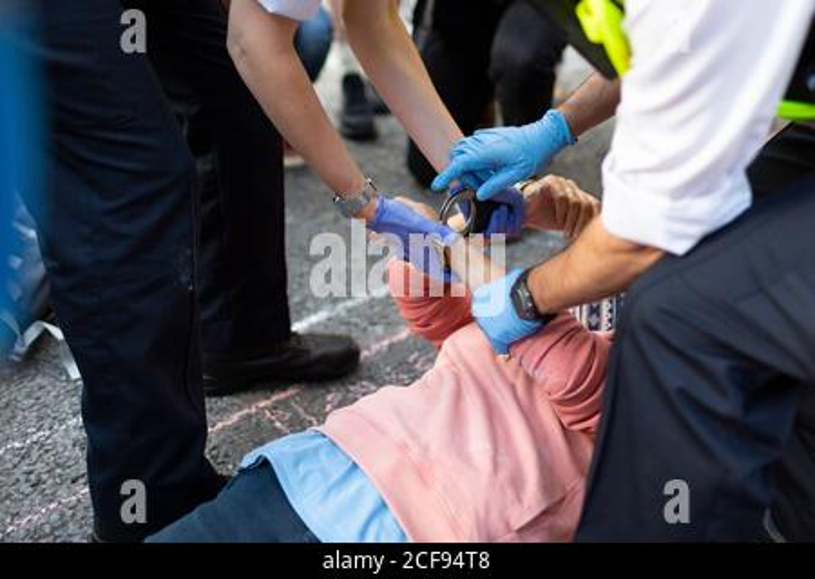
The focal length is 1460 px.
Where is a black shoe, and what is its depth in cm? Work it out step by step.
Pixel: (281, 364)
Endpoints: (203, 377), (357, 350)
Size in the image = sqrt((357 - 203)^2 + (377 - 350)^2) = 156 px
Real size ≈ 27.4 cm
Distance = focal length * real size / size in the image = 1460 * 27.4 / 156 = 256.4 cm
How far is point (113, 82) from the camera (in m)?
1.866
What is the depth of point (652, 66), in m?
1.610
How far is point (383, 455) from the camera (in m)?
1.886
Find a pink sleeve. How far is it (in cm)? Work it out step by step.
Pixel: (569, 370)
Endpoints: (551, 322), (593, 433)
Size in the image = sqrt((593 - 551)^2 + (433 - 322)^2) = 119 px
Real size ≈ 15.3 cm
Distance = focal length * real size / size in the image = 1460 * 15.3 / 119 = 187.7 cm
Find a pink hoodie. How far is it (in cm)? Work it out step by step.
Pixel: (480, 429)
Endpoints: (364, 469), (600, 389)
Size in the image = sqrt((600 - 364)^2 + (469 - 389)^2) = 249 px
Real size ≈ 32.4 cm
Distance = focal length * real size / size in the image = 1460 * 32.4 / 249 = 190.0 cm
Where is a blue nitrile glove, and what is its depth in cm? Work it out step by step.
Pixel: (506, 154)
Endpoints: (433, 181), (569, 129)
Size in the image = sqrt((569 - 433)^2 + (181 - 129)^2) = 146 px
Real size ≈ 21.1 cm
Distance = focal length * real size / size in the image = 1460 * 21.1 / 146 = 211.0 cm
